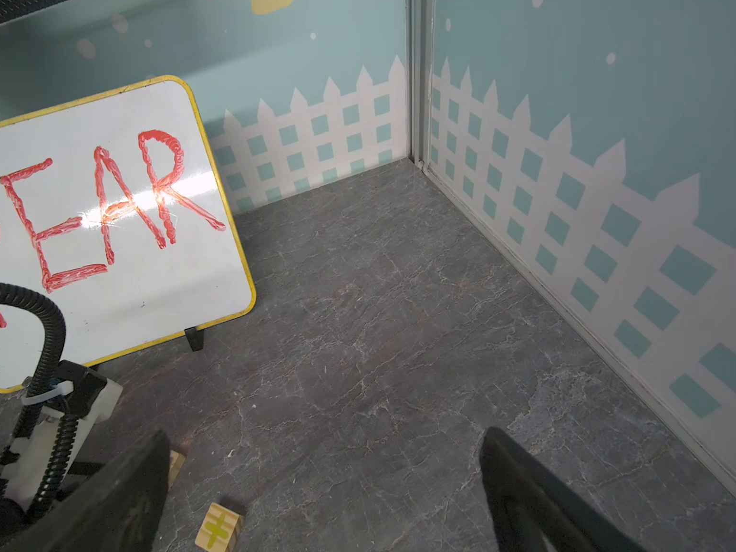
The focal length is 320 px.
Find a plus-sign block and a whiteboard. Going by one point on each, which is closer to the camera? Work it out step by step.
Plus-sign block: at (223, 524), depth ≈ 27.6 cm
Whiteboard: at (143, 272), depth ≈ 40.4 cm
Compare the depths: 27.6 < 40.4
Answer: plus-sign block
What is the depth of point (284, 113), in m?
0.570
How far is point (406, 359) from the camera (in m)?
0.359
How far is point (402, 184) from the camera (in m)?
0.579
